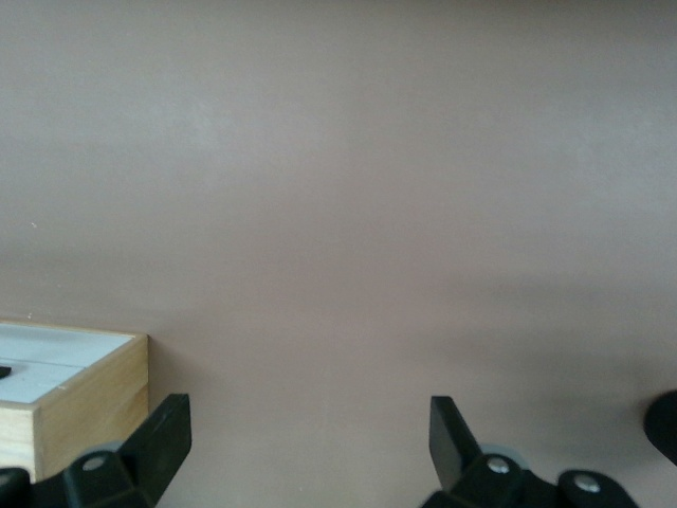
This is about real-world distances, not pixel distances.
Point (621, 434) and point (591, 274) are 0.237 m apart.
Point (543, 25) and point (40, 111) are 0.653 m apart.
Point (39, 461) and point (639, 75) are 0.787 m apart.
The nearer to the camera, of point (621, 434) and point (39, 461), is point (39, 461).
In this image, the depth of point (591, 274) is roughly 0.532 m.
Of point (394, 411) and point (543, 25), the one nearer the lens is point (543, 25).
Point (40, 111) has a depth from the camera of 0.544 m.
Along the camera's viewing axis, point (639, 75) is 0.487 m out.
